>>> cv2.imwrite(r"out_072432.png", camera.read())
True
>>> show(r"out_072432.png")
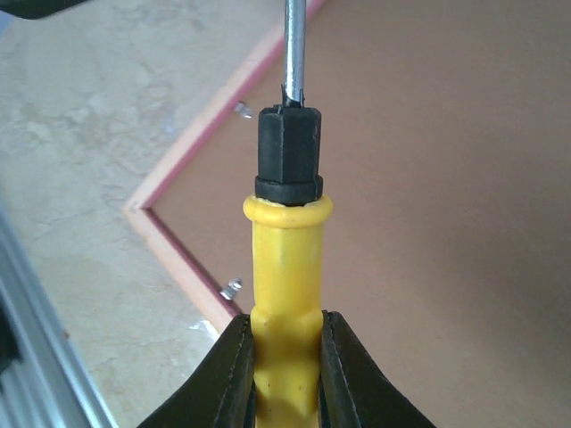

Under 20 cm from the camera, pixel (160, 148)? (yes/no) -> no
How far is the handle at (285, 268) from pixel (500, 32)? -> 24.2 cm
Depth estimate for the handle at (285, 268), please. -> 7.2 cm
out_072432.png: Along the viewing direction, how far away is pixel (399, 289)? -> 20.3 cm
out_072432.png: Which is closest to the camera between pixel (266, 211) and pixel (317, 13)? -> pixel (266, 211)
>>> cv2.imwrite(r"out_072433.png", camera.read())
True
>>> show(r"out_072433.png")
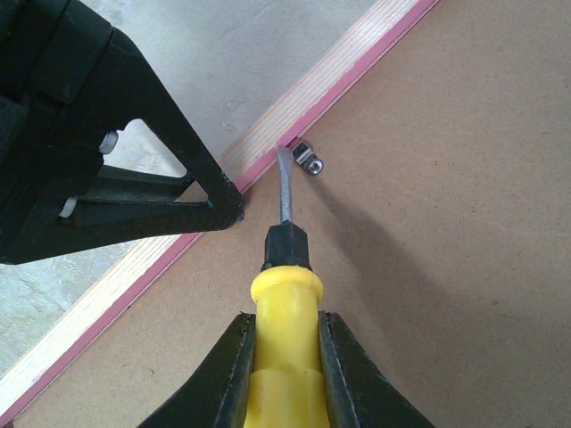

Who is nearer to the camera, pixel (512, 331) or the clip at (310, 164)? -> pixel (512, 331)
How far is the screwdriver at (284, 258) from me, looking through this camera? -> 9.3 cm
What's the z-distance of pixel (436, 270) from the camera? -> 11.5 cm
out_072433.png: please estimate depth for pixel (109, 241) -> 10.7 cm
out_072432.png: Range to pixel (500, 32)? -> 22.3 cm
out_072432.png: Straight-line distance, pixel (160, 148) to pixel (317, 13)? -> 16.9 cm
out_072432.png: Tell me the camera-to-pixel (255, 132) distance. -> 26.1 cm
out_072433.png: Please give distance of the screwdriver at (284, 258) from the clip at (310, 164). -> 5.8 cm
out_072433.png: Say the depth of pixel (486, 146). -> 12.2 cm
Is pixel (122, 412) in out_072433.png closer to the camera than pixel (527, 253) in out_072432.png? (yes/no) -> yes
